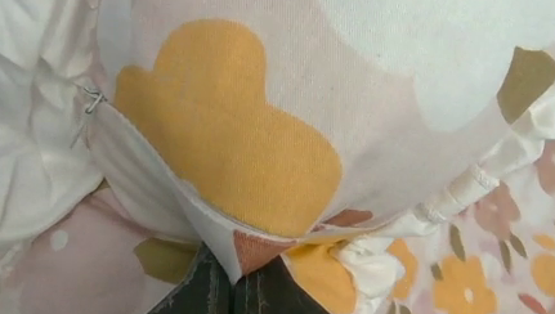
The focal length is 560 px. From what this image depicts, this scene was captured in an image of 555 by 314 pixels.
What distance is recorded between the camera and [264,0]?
0.100 metres

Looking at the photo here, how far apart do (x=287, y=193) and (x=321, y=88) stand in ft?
0.067

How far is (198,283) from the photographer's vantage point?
10.4 cm

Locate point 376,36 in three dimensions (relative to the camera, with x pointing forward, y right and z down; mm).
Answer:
(102, 18, -22)

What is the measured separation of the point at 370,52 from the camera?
0.102 meters

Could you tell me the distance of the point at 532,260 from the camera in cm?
59.0

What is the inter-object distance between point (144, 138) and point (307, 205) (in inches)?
1.44

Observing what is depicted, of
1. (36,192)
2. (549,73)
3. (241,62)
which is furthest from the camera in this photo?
(36,192)

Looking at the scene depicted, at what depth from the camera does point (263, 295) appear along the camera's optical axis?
0.321ft

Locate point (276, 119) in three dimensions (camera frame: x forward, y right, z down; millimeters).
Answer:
(102, 0, -7)

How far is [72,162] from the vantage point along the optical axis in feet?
0.485

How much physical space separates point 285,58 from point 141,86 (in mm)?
30

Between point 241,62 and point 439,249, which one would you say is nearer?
point 241,62

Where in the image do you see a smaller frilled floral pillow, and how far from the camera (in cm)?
[325, 59], 10.1 cm

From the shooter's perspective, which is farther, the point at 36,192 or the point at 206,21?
the point at 36,192

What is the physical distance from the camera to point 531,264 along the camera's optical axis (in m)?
0.587

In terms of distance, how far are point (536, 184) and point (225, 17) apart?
588 mm

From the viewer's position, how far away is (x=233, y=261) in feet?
0.358
